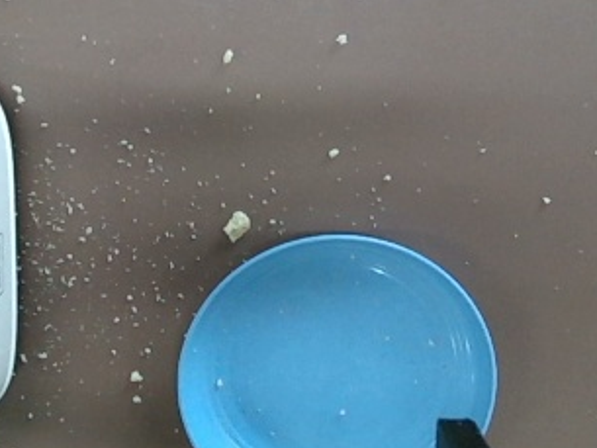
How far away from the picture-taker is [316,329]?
1.617 ft

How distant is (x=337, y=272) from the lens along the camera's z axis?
0.478m

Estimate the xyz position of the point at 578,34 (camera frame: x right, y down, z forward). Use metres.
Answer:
(0.168, -0.114, 0.454)

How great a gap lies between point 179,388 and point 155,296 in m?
0.059

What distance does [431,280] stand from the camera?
47.5cm

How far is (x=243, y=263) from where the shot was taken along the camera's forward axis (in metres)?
0.484

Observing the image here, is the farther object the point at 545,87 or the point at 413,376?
the point at 413,376

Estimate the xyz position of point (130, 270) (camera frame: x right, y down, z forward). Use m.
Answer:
(-0.107, 0.029, 0.483)

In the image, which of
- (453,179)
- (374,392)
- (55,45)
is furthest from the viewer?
(374,392)

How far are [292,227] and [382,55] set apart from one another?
0.120 meters

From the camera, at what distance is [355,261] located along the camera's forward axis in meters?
0.475

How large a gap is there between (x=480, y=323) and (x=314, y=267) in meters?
0.107

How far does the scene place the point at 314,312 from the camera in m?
0.488

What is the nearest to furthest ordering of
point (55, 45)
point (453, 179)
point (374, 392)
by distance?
point (55, 45) → point (453, 179) → point (374, 392)

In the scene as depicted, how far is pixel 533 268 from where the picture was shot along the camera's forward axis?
49.5cm

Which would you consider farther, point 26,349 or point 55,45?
point 26,349

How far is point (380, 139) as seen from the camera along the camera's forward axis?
46.6cm

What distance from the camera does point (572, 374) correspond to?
518 millimetres

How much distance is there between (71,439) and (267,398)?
13.5 centimetres

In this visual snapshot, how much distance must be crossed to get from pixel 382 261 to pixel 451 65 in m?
0.126

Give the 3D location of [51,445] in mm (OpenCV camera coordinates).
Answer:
(-165, 147, 515)

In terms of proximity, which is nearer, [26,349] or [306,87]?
[306,87]

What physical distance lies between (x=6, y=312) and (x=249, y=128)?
183 millimetres
